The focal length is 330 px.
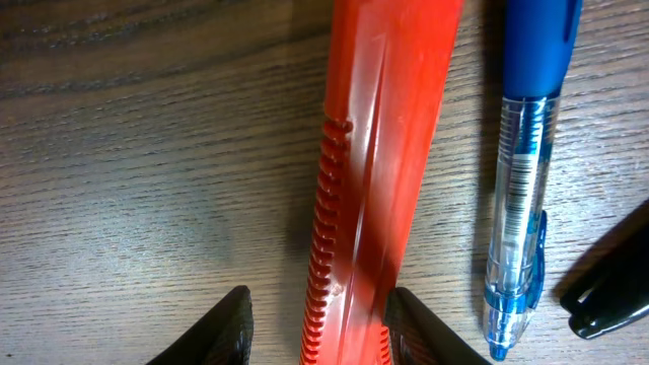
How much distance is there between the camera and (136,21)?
7.5 centimetres

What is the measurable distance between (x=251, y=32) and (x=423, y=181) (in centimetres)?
5.6

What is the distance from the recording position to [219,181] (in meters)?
0.09

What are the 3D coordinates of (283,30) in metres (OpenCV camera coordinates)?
(-0.008, -0.034, 0.073)

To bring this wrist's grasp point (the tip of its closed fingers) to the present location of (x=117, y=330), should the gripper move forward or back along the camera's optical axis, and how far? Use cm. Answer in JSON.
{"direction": "forward", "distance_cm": 3.6}

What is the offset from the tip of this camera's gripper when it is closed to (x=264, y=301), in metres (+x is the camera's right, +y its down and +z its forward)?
(-0.020, 0.007, 0.020)

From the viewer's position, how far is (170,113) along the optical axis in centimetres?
8.5

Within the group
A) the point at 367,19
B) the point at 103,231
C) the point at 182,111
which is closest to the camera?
the point at 367,19

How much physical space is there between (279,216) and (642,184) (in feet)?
0.31

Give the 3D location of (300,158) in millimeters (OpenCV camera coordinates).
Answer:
(-6, -6, 87)

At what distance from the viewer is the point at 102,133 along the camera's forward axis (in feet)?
0.29

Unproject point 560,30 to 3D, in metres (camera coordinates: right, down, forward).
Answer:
(0.044, -0.028, 0.060)

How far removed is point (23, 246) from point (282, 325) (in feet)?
0.31

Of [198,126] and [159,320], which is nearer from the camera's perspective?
[198,126]

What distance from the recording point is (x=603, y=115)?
7.5 centimetres

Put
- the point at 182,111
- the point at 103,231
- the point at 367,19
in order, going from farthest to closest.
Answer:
the point at 103,231
the point at 182,111
the point at 367,19

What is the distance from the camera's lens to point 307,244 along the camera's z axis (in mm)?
101

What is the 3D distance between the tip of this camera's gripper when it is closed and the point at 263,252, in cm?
2.4

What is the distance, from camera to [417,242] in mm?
97

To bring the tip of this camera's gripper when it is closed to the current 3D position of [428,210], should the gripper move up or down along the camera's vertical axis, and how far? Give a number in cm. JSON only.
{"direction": "up", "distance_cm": 2.7}

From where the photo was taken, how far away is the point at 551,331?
11.0 cm

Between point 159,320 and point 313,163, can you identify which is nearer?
point 313,163

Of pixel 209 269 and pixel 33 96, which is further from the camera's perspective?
pixel 209 269

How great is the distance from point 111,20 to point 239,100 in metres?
0.03

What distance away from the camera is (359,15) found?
63mm

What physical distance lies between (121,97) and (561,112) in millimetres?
108
